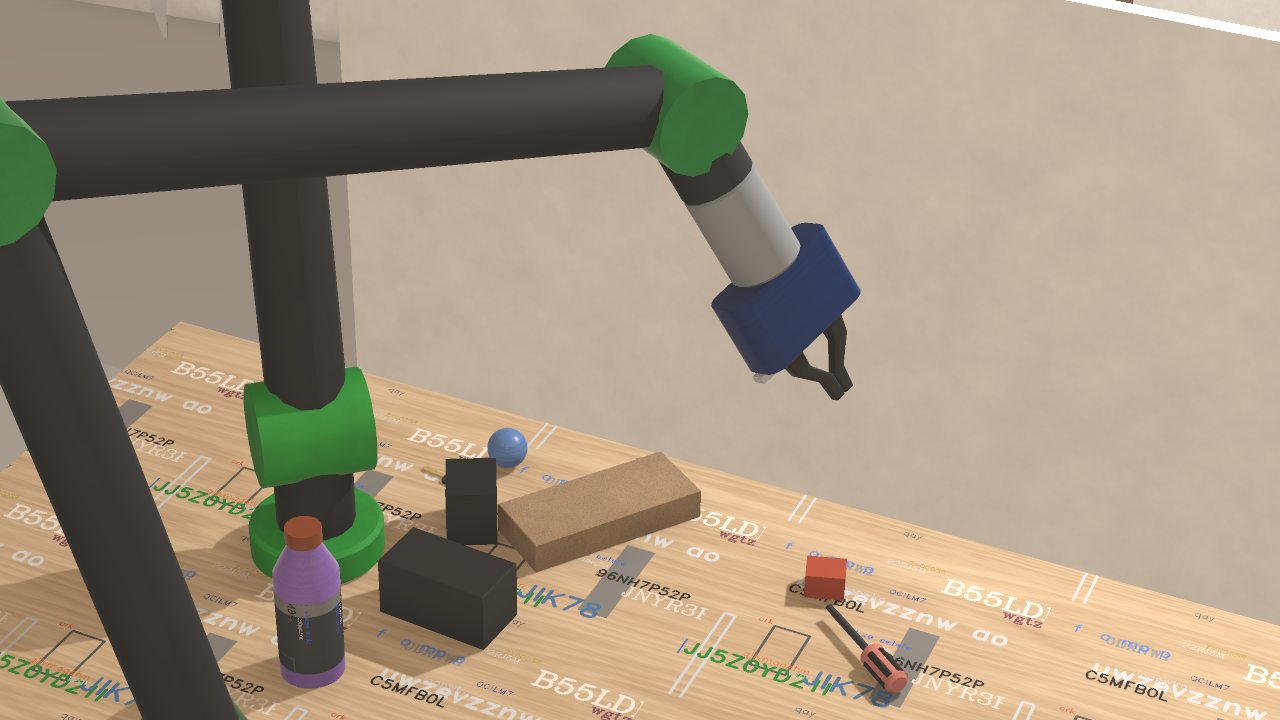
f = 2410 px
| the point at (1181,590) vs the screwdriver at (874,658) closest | The screwdriver at (874,658). |
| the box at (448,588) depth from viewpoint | 2.01 m. |
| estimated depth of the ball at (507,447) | 2.22 m. |
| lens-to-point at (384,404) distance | 2.33 m. |
